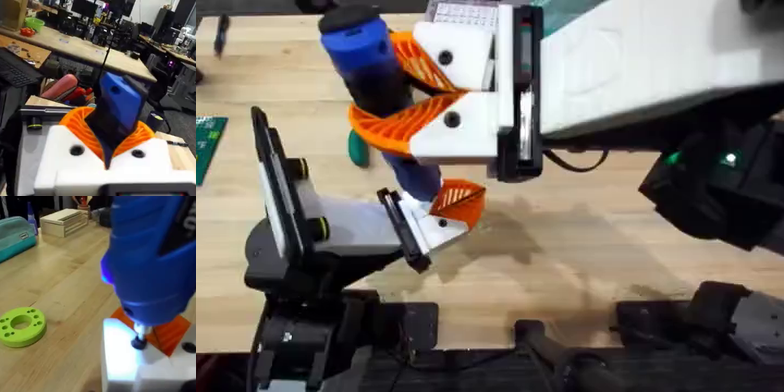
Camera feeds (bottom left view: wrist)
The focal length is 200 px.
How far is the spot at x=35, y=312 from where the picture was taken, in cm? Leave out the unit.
38.4
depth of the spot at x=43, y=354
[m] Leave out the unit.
0.332
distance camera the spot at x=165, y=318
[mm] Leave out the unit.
120
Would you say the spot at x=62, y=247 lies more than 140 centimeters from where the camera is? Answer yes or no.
No
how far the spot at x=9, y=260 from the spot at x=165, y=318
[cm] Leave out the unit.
57.2
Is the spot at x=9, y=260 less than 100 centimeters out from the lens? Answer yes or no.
Yes
